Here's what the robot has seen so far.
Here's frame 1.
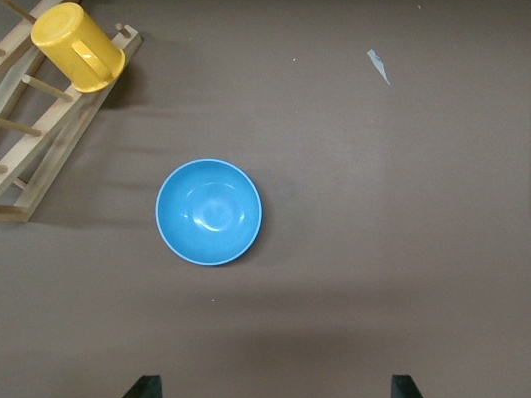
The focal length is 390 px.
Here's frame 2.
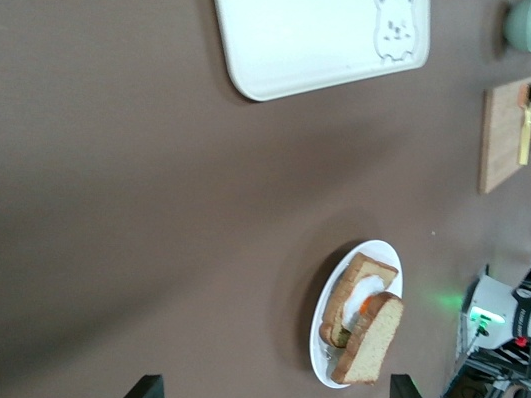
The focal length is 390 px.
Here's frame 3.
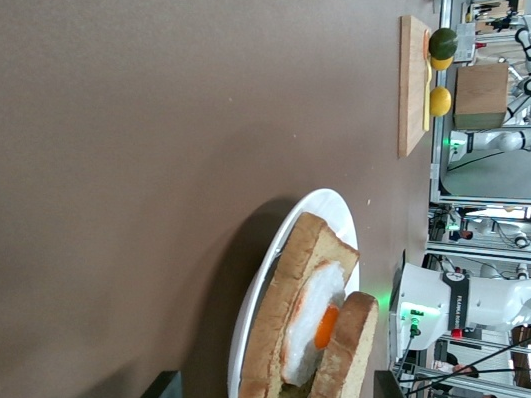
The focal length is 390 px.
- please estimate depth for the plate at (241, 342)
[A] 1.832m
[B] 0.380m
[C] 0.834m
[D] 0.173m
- [D] 0.173m
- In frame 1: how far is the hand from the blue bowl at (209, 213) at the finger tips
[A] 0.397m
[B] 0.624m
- [A] 0.397m
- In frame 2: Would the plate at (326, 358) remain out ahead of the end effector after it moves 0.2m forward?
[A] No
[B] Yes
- [B] Yes
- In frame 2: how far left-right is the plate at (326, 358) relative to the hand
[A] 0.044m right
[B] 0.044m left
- [A] 0.044m right
